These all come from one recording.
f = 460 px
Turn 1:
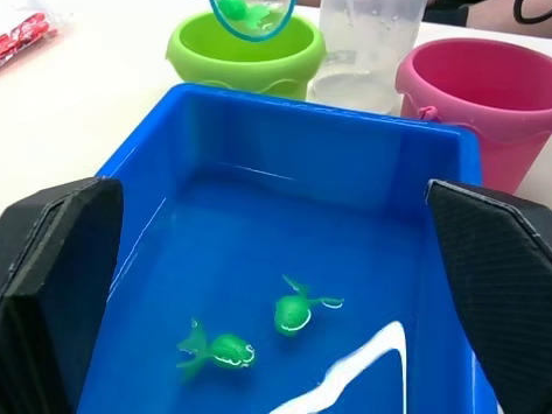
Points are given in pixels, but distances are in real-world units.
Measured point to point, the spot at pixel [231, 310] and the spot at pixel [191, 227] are 0.072 m apart.
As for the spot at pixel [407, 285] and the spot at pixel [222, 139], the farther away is the spot at pixel [222, 139].
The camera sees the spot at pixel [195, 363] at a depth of 0.224 m.
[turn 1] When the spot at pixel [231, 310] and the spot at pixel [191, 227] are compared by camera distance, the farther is the spot at pixel [191, 227].
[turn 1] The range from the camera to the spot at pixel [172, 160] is 0.301 m.
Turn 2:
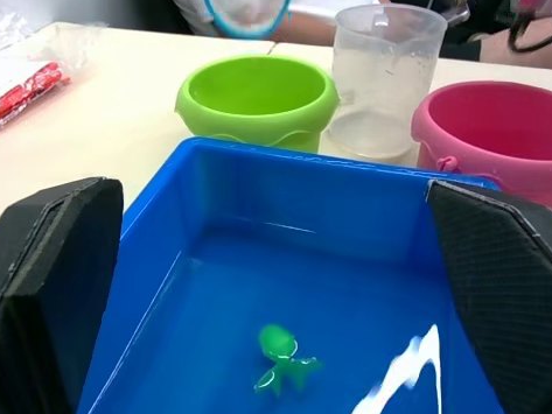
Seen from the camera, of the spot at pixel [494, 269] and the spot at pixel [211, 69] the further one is the spot at pixel [211, 69].
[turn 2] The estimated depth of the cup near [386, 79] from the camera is 0.384 m.
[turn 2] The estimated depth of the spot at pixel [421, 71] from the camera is 0.378 m.
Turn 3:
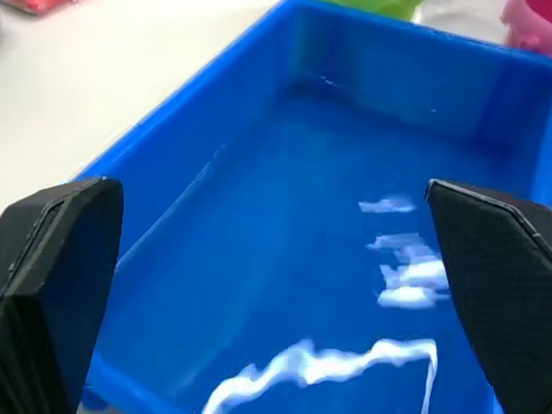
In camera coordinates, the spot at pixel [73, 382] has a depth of 0.066 m.
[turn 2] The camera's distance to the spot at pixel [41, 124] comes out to 0.490 m.
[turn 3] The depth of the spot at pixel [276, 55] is 0.323 m.
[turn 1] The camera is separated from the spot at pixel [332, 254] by 0.283 m.
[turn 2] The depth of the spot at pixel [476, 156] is 0.268 m.
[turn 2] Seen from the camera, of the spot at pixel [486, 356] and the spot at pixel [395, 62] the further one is the spot at pixel [395, 62].
